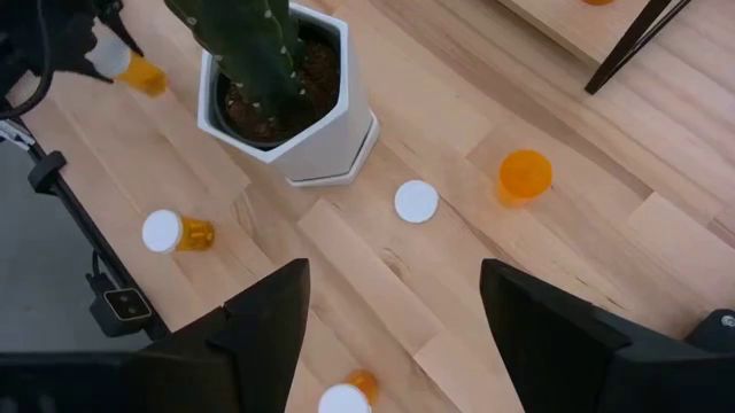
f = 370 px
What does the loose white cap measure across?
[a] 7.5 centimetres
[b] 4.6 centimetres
[b] 4.6 centimetres
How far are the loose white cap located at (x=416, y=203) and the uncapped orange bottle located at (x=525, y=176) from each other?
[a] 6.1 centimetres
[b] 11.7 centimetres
[b] 11.7 centimetres
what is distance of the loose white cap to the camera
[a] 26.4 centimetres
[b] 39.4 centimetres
[b] 39.4 centimetres
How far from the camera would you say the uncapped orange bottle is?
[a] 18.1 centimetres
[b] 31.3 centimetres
[b] 31.3 centimetres
